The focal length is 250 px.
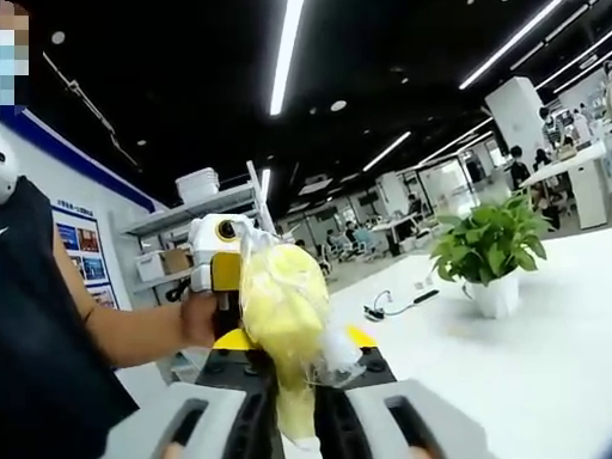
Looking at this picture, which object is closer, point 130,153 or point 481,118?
point 130,153

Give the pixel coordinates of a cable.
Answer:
[401, 311]

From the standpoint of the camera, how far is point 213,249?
0.843 ft

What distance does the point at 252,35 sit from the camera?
1.643 meters

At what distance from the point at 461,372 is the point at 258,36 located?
2467 millimetres

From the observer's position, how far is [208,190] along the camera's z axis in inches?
90.59

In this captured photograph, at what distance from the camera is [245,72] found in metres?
2.101

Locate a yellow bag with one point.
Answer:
(283, 313)

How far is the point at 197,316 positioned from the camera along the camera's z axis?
0.873 ft

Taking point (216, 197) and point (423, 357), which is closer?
point (423, 357)

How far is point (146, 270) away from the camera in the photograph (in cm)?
194.6

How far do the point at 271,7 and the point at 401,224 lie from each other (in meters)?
5.138

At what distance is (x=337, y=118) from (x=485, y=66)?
2676 millimetres

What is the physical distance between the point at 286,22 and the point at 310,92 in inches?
56.06

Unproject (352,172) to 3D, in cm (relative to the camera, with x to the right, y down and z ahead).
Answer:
(111.6, -135.9, 590.3)

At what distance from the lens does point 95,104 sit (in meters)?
1.515

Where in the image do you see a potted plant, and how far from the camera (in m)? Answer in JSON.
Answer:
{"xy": [491, 254], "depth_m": 0.455}

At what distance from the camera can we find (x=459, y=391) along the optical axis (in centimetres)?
36.2

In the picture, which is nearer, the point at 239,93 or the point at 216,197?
the point at 216,197

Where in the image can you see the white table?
[533,349]

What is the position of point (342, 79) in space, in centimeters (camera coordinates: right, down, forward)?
(47.1, -185.0, 271.0)
